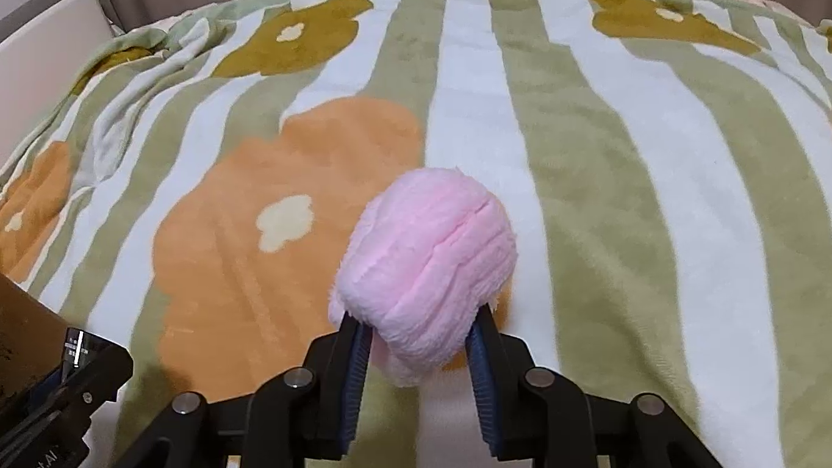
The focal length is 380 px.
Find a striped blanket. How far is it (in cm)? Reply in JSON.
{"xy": [690, 163], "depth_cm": 18.0}
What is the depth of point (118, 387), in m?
0.123
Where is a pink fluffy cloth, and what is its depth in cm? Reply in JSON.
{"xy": [432, 246], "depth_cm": 10.6}
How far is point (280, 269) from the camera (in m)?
0.206
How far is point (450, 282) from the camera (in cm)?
10.3
